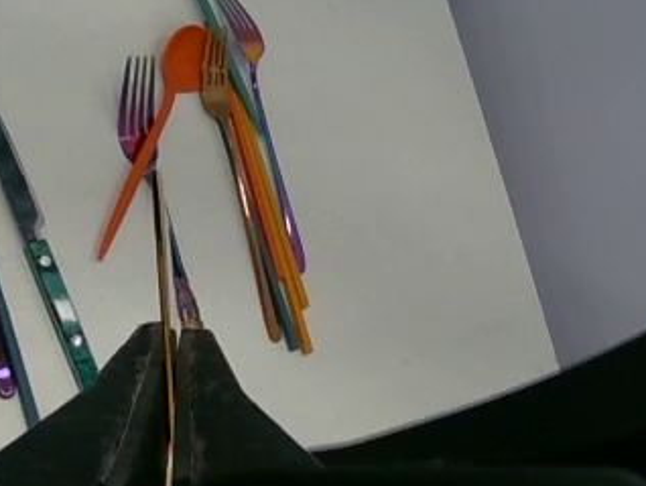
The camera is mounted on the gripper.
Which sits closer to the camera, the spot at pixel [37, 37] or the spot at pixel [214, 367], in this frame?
spot at pixel [214, 367]
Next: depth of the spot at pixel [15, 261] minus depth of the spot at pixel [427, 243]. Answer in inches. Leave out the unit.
-10.3
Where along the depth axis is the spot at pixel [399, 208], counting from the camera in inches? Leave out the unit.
25.7
